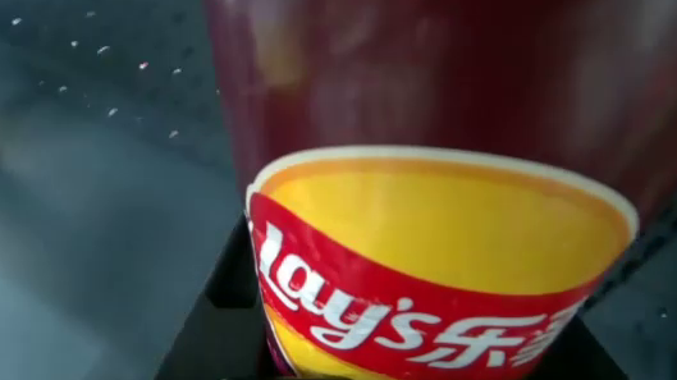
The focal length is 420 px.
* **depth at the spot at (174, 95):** 33.5 cm.
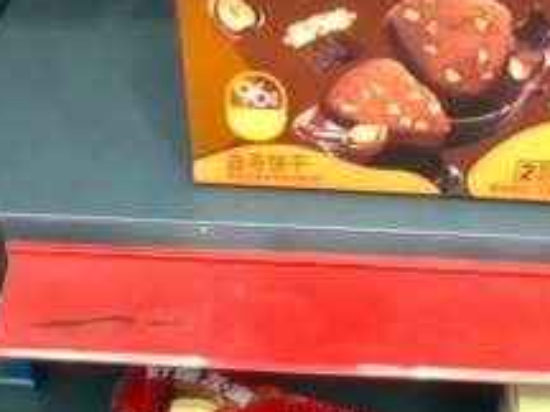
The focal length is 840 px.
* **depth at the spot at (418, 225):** 28.1 cm.
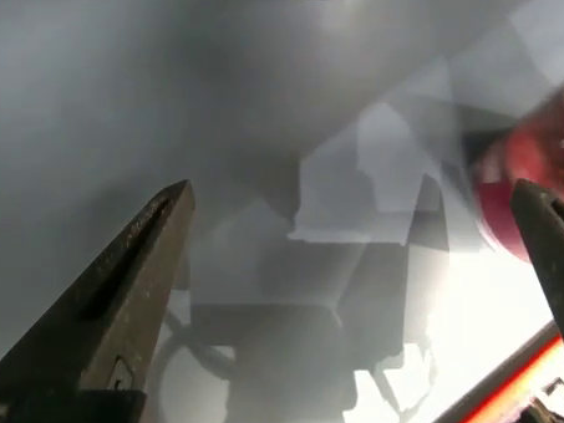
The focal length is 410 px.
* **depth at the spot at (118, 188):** 17.4 cm.
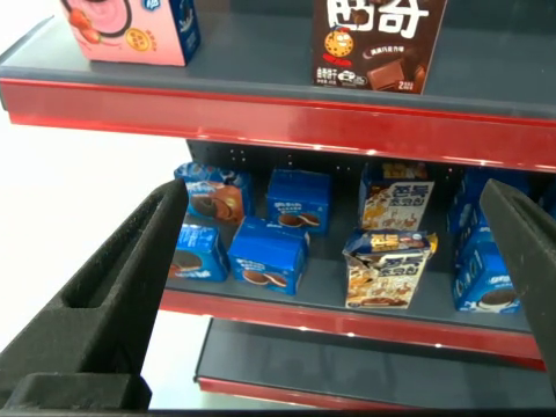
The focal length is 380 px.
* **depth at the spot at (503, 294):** 54.9 cm.
